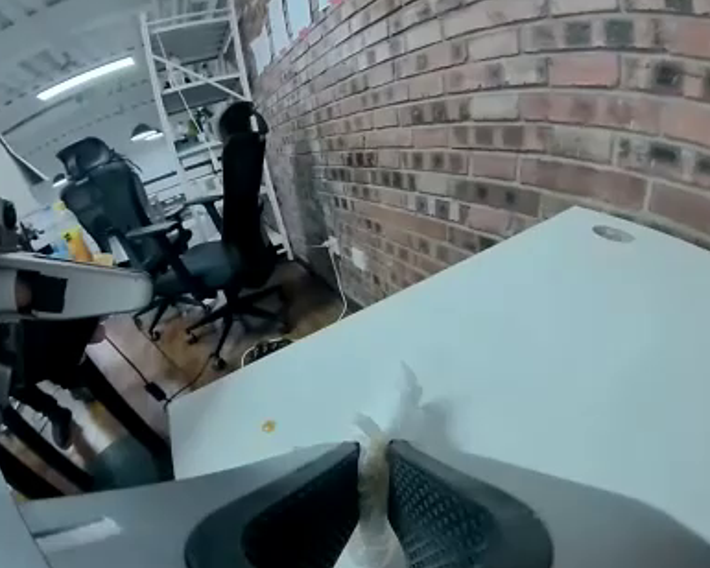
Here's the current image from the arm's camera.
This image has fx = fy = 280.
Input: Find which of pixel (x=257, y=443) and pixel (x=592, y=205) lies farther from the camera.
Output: As for pixel (x=257, y=443) and pixel (x=592, y=205), the farther away is pixel (x=592, y=205).
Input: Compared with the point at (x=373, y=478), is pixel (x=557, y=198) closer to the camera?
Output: no
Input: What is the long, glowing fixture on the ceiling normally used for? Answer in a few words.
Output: Lighting the room
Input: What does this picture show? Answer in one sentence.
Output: A gripper with dark textured fingers holds a pale, translucent item over a white table beside a brick wall, with office chairs and a shelving unit in the background.
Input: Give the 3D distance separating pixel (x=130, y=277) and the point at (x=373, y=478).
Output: The point at (x=373, y=478) lies at a distance from pixel (x=130, y=277) of about 180 millimetres.
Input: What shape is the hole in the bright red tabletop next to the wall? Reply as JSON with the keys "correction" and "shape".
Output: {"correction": "The tabletop is white, not bright red.", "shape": "round"}
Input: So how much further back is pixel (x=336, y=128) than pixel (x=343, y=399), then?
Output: Behind pixel (x=343, y=399), at a greater camera distance, sits pixel (x=336, y=128), by 836 millimetres.
